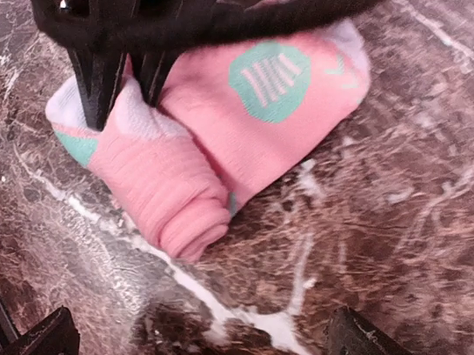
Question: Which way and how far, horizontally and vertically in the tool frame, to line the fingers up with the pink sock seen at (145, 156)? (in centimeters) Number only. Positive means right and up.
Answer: [-2.2, 4.6]

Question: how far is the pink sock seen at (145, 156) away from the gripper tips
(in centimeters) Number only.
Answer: 6.8

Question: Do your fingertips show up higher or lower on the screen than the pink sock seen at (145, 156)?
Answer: lower

